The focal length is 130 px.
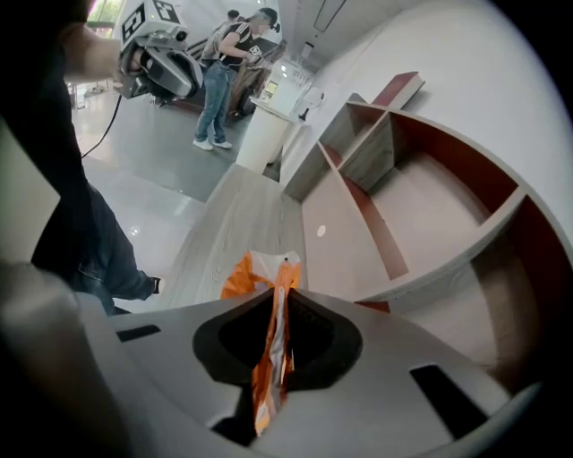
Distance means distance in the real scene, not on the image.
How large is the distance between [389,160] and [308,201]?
0.464m

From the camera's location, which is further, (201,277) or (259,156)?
(259,156)

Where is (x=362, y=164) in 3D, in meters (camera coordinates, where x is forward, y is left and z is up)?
(0.323, -0.217, 0.166)

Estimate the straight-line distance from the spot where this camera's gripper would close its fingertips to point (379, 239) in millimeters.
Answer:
209

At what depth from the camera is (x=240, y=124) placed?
2.408m

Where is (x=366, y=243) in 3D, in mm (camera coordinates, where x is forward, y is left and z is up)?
(336, -229, -53)

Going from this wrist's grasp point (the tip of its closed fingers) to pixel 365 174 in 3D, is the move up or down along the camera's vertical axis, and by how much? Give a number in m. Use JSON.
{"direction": "up", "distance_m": 0.198}

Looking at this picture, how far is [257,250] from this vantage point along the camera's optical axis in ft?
1.557

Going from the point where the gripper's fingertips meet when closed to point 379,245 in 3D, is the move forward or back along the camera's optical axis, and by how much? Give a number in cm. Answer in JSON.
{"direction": "forward", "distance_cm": 8.8}

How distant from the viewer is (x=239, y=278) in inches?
4.87

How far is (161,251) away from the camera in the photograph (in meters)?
0.703

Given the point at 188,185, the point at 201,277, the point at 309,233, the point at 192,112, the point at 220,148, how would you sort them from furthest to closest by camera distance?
the point at 192,112 → the point at 220,148 → the point at 188,185 → the point at 309,233 → the point at 201,277

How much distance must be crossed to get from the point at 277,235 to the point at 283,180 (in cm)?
96.5

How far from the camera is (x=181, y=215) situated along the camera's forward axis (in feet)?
2.904

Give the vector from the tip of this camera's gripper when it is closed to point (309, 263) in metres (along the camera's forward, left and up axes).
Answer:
(0.433, -0.115, -0.108)

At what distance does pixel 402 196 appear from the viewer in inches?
10.81

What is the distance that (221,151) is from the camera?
1.557 metres

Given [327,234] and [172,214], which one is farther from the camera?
[172,214]

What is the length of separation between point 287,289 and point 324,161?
26.30 inches

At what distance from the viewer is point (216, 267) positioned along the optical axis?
1.203 feet

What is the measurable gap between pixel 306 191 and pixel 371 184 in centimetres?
42.5

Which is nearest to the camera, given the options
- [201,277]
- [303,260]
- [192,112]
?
[201,277]

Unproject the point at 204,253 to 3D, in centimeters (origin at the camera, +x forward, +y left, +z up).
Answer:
(37.2, 23.8, -8.9)

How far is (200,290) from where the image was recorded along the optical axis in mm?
309

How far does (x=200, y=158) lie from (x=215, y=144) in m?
0.471

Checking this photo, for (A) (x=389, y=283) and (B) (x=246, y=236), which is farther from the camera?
(B) (x=246, y=236)

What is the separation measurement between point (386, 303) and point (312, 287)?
10.88 inches
